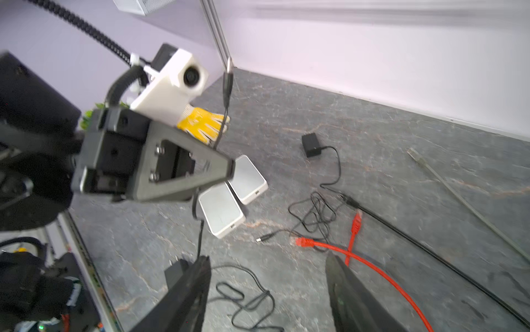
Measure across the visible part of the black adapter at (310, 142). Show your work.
Physical size ≈ 5.4 cm
Endpoints: (308, 133), (315, 155)
Size in pixels = √((315 - 308)² + (155 - 133)²) = 23 px
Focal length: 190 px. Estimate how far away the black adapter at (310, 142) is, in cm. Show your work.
Distance = focal length · physical size / size in pixels = 190 · 5.4 / 23 = 44.6 cm
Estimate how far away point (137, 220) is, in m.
0.449
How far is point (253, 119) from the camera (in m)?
0.577
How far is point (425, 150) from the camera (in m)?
0.405
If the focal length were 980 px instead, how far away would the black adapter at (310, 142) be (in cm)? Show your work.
Distance = focal length · physical size / size in pixels = 980 · 5.4 / 23 = 230.1 cm
